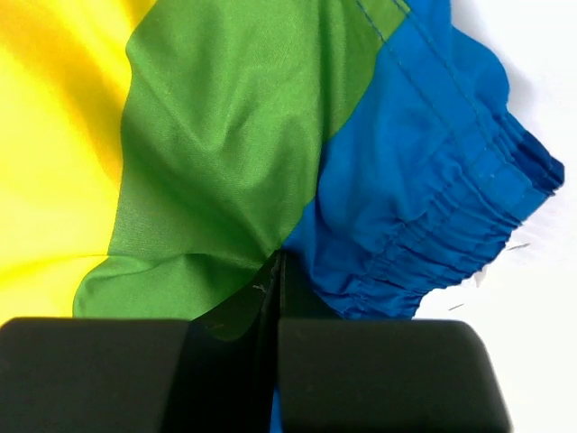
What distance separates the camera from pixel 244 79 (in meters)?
0.103

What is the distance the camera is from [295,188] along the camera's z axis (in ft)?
0.375

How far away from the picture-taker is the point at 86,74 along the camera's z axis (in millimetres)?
109

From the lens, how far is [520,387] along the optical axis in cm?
16.5

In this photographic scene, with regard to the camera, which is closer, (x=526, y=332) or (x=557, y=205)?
(x=557, y=205)

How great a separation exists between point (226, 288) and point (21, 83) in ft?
0.304

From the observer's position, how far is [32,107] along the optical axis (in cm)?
11.1

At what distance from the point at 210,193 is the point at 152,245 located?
0.099 ft

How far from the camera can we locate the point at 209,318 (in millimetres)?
80

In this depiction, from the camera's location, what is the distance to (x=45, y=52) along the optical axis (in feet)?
0.348

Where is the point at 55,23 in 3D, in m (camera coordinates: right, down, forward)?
(-0.071, -0.056, 0.103)

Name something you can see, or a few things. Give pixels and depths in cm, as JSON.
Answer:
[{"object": "blue gathered waistband", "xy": [469, 208], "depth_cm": 10.9}]

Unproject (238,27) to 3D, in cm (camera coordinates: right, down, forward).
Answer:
(-1.6, -5.2, 9.8)

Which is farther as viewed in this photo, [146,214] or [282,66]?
[146,214]

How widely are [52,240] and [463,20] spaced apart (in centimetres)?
15.9

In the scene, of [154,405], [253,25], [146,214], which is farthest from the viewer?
[146,214]

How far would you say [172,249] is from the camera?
0.126 metres

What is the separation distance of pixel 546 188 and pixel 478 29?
0.054 metres
